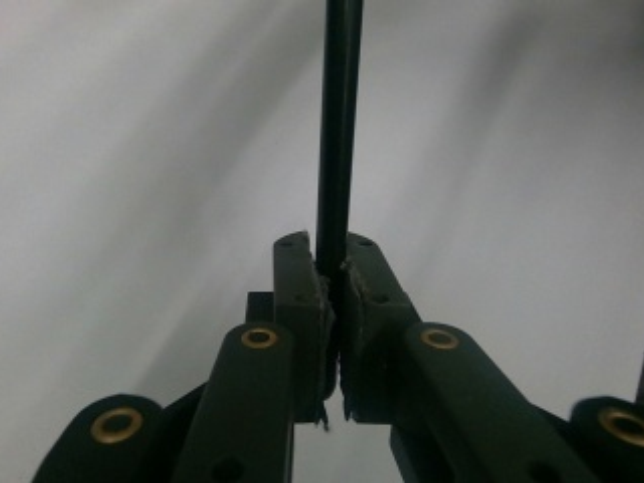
1. Looking at this photo, what's the depth of pixel (x=429, y=302)? Tell me briefly.
Somewhere near 16.1 cm.
2. Give the 3D distance separating pixel (x=105, y=310) and pixel (x=429, y=302). Tell me briefly.
It's about 11.5 cm.
3. depth from camera for pixel (x=634, y=47)
Tell me briefly.
21.7 cm.
4. Next: depth of pixel (x=592, y=166) minus depth of pixel (x=216, y=316). Tell me briefly.
It's 4.0 cm deeper.
5. Pixel (x=37, y=314) is it farther from camera than pixel (x=582, y=99)? True or false?
False.
6. From pixel (x=582, y=99), how far is pixel (x=37, y=314)? Tell me briefly.
Close to 23.8 cm.
7. From where this photo was taken, how far away is pixel (x=105, y=310)? Tell me briefly.
14.6 cm.
